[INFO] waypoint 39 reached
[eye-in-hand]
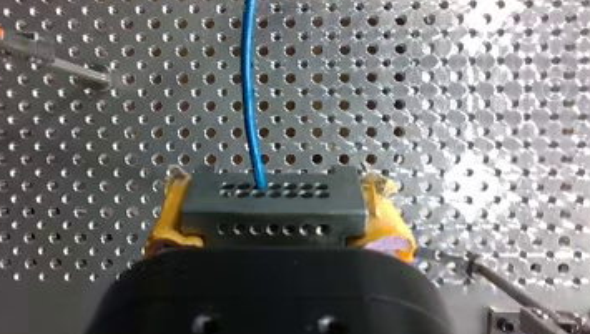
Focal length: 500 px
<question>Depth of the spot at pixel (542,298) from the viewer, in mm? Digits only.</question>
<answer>378</answer>
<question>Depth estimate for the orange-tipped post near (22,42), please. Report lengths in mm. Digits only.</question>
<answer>236</answer>
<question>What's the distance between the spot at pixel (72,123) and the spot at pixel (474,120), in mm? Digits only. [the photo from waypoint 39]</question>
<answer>300</answer>
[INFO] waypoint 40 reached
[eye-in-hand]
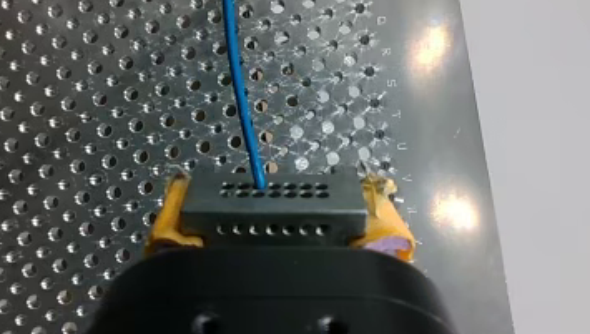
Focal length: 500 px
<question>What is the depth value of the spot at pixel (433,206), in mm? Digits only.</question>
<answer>318</answer>
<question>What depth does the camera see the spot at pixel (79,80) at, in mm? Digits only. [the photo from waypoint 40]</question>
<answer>317</answer>
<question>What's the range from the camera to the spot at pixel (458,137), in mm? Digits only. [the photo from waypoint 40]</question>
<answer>321</answer>
